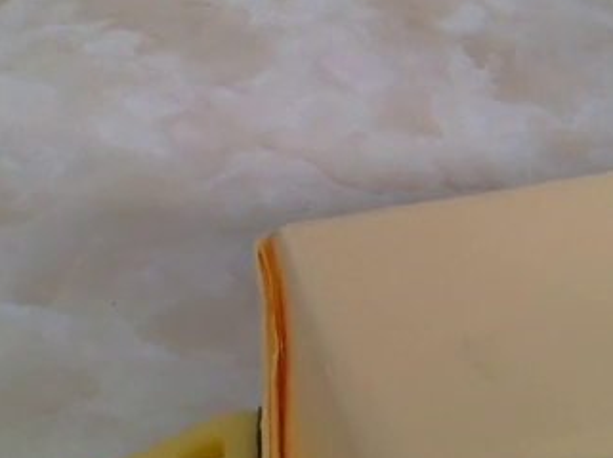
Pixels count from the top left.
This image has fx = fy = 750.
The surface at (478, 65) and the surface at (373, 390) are 0.232 m apart.
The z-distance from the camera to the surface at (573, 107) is 0.265 m.
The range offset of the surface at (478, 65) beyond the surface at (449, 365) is 0.210 m.
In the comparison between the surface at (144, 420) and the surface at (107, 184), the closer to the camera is the surface at (144, 420).
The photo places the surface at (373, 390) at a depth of 0.062 m.
